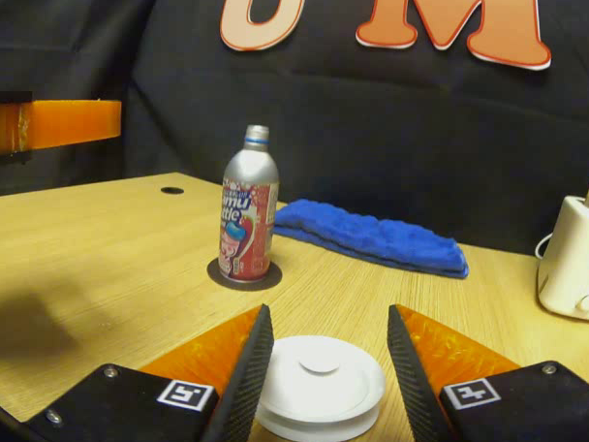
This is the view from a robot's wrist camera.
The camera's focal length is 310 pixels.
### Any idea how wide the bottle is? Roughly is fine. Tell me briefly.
0.06 m

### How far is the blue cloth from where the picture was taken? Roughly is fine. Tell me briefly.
Roughly 0.51 m.

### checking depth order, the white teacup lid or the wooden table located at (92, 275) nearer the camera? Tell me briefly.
the white teacup lid

